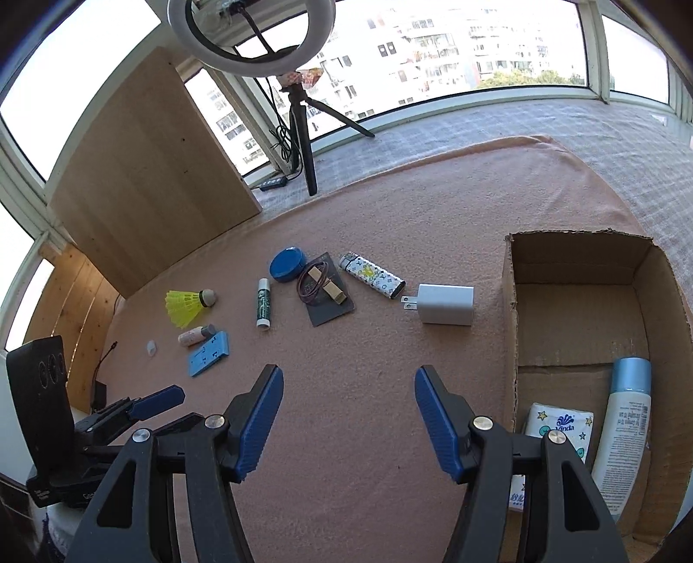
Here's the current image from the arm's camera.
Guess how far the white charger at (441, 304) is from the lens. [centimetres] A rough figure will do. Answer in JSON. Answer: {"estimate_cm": 20}
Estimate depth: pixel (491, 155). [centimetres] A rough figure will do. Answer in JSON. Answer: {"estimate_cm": 32}
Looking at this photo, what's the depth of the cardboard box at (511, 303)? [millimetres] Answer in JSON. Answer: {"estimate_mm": 149}
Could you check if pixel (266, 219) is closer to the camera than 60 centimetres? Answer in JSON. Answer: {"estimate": true}
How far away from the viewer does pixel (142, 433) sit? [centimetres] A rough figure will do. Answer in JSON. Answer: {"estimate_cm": 6}
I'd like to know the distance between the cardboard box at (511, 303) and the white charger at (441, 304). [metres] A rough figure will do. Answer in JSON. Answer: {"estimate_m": 0.06}
